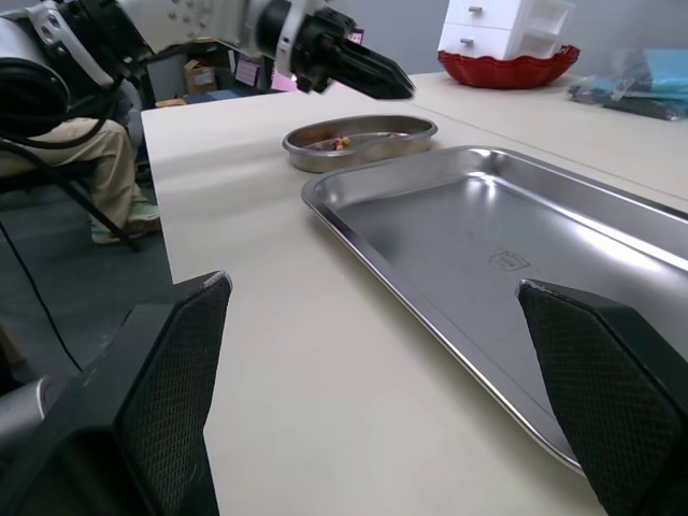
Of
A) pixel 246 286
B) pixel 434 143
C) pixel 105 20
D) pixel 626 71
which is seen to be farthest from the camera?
pixel 626 71

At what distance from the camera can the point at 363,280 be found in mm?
262

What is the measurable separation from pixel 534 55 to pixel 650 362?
0.75 meters

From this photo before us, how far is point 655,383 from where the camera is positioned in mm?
60

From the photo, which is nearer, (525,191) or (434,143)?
(525,191)

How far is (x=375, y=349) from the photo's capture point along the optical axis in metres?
0.21

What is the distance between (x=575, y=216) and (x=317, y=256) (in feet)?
0.66

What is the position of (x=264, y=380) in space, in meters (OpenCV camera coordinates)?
(-0.036, 0.058, 0.197)

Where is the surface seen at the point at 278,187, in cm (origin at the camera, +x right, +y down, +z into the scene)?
(-5.8, -6.6, 39.3)

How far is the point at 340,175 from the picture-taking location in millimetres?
355

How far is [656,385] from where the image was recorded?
6.0 cm

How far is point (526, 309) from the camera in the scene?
9.9 cm

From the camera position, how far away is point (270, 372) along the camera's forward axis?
0.20 meters

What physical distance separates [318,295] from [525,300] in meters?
0.16

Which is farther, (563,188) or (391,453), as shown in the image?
(563,188)

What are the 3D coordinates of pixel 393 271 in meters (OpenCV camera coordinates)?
(0.030, 0.008, 0.235)

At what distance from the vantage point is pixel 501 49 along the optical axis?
0.67m

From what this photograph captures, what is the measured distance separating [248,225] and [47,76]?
178 millimetres

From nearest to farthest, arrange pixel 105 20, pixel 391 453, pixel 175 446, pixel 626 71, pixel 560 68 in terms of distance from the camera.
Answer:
pixel 175 446, pixel 391 453, pixel 105 20, pixel 626 71, pixel 560 68

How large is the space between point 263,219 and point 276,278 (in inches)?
3.43

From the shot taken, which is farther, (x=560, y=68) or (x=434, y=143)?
(x=560, y=68)

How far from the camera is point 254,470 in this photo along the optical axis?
0.16m
